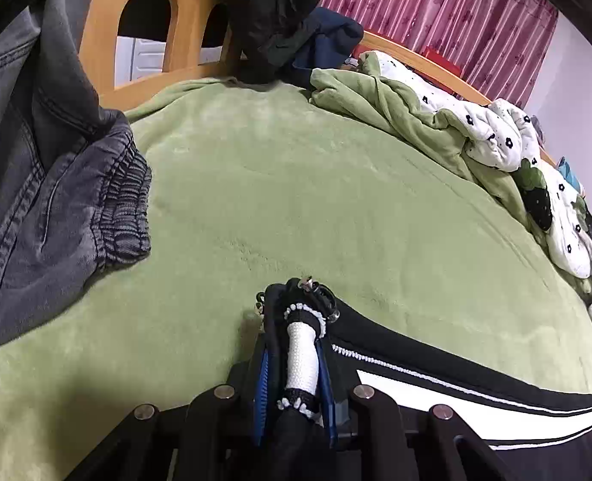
Which one is farther, camera-wise: the green plush blanket at 296,182 or point 500,170?
Answer: Point 500,170.
What is the Euclidean distance between the green plush blanket at 296,182 and point 214,167? No need to be exact.
Answer: 91 mm.
How far away does point 295,315 sit from the point where this was shot? No need to be exact.
Answer: 114 mm.
How far do you reckon point 295,315 is from point 76,364? No need to be exact.
Answer: 129 mm.
How do point 76,364 and point 329,204 compare, which is closer to the camera?
Answer: Point 76,364.
Need the farther of point 174,85 and point 199,465 from the camera.
Answer: Point 174,85.
